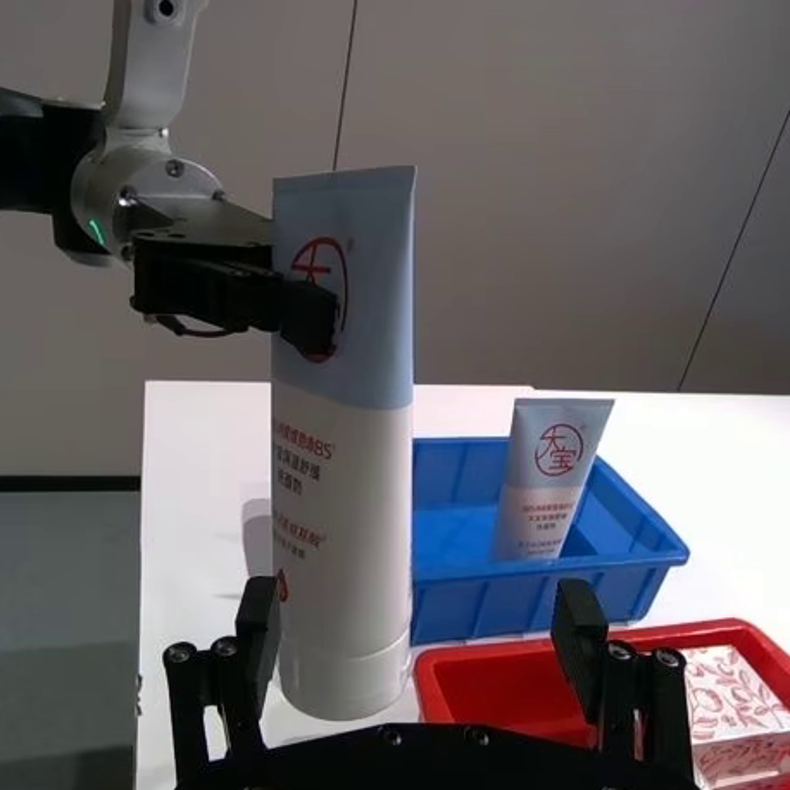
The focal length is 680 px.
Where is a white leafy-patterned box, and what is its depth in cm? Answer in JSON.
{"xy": [742, 728], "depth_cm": 36.5}
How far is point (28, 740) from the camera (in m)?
1.050
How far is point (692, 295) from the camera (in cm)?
168.6
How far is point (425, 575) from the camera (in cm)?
43.6
